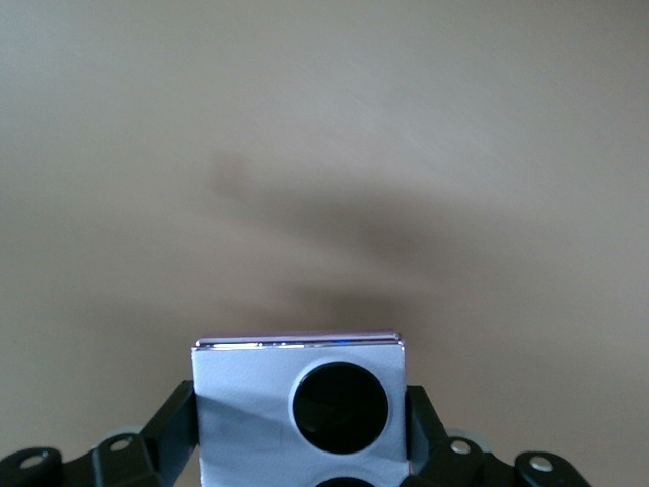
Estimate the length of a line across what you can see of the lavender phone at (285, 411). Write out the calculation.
Actual size: about 7.4 cm
Edge pixels: (198, 414), (405, 408)
Apparent size = sqrt((405 - 198)^2 + (414 - 408)^2) = 207 px
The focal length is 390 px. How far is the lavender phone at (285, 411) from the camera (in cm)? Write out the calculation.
Depth = focal length * actual size / apparent size = 390 * 7.4 / 207 = 13.9 cm
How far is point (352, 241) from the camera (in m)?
0.266
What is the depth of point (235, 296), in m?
0.286
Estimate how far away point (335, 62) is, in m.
0.243
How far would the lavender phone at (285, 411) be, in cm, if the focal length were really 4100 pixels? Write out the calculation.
Depth = focal length * actual size / apparent size = 4100 * 7.4 / 207 = 146.6 cm
